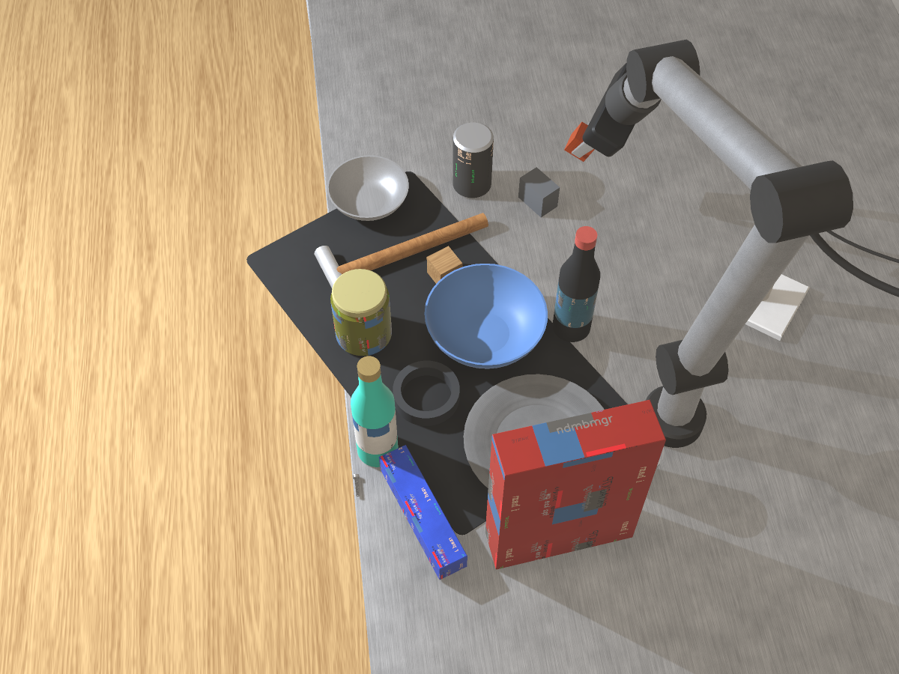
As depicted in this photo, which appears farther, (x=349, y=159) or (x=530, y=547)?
(x=349, y=159)

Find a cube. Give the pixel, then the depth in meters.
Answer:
(442, 263), 1.794 meters

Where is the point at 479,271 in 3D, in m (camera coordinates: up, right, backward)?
(0.103, 0.046, -1.778)

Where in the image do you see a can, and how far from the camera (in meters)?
[473, 159], 1.838 meters

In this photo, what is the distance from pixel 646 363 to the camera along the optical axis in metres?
1.74

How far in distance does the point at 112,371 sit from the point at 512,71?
1251 mm

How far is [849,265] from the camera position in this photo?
1.64m

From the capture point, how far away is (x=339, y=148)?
1986 millimetres

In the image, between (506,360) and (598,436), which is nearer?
(598,436)

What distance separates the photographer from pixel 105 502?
99.39 inches

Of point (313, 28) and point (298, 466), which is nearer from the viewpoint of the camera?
point (313, 28)

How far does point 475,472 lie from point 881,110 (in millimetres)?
1041

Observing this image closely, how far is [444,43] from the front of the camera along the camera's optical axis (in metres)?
2.13

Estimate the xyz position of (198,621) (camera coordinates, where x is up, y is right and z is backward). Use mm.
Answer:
(-598, -527, -2375)

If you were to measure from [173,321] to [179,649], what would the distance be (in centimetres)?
82.7

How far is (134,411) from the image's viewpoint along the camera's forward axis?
2652 millimetres

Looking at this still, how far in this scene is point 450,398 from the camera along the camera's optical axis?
1.68 meters

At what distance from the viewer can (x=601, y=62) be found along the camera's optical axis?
2.10 meters

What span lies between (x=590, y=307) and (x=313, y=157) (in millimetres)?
1572
